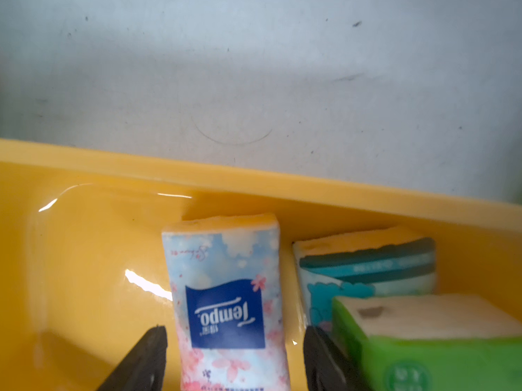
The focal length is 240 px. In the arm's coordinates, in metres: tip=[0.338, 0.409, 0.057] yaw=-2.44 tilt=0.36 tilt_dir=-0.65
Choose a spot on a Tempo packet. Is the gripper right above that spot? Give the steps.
Tempo packet: pixel (225, 304)
Going straight down, the gripper lands at: (237, 338)
Offset right in the image ≈ -0.006 m
Offset up in the image ≈ 0.013 m
Image right, in the arm's axes = (cos(yaw), sin(yaw)) = (cos(-2.44), sin(-2.44)) = (-0.764, -0.645)
Image up, in the arm's axes = (-sin(yaw), cos(yaw)) = (0.645, -0.764)
Move = offset right · image right + offset up · image up = -0.006 · (-0.764, -0.645) + 0.013 · (0.645, -0.764) = (0.013, -0.006) m
Goal = tip + move = (0.338, 0.409) + (0.013, -0.006) = (0.351, 0.403) m
Distance to move = √(0.013² + (-0.006)²) = 0.014 m
Lined up (within 0.02 m)? 0.014 < 0.02, so yes
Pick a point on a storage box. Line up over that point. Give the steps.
Storage box: pixel (18, 250)
Going straight down, the gripper lands at: (237, 338)
Offset right in the image ≈ -0.125 m
Offset up in the image ≈ 0.022 m
Image right, in the arm's axes = (cos(yaw), sin(yaw)) = (cos(-2.44), sin(-2.44)) = (-0.764, -0.645)
Image up, in the arm's axes = (-sin(yaw), cos(yaw)) = (0.645, -0.764)
Move = offset right · image right + offset up · image up = -0.125 · (-0.764, -0.645) + 0.022 · (0.645, -0.764) = (0.110, 0.064) m
Goal = tip + move = (0.338, 0.409) + (0.110, 0.064) = (0.448, 0.473) m
Distance to move = √(0.110² + 0.064²) = 0.127 m
Lined up before moving (within 0.02 m)? 0.127 ≥ 0.02, so no
